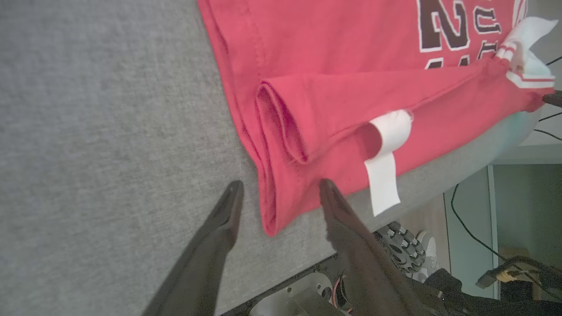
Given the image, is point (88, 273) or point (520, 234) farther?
point (520, 234)

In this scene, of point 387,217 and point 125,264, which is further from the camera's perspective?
point 387,217

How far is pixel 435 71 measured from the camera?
14.0 cm

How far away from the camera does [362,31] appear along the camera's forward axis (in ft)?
0.391

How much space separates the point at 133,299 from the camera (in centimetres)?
9.0

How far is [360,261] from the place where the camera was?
0.070 meters

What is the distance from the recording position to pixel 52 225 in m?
0.071

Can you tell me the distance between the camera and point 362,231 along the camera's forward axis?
0.255 ft

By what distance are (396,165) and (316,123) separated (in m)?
0.087

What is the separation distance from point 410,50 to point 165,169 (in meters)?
0.165

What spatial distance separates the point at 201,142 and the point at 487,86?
0.855 feet

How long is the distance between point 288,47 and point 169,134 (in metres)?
0.066

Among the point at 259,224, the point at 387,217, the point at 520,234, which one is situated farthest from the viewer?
the point at 520,234

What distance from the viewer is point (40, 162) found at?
0.067 meters

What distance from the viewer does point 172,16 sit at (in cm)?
7.9

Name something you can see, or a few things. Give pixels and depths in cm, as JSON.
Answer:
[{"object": "garment", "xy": [333, 48], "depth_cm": 11.1}]

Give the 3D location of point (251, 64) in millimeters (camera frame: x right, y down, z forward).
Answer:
(-12, -43, 90)

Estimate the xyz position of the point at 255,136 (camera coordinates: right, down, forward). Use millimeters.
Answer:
(-11, -14, 94)
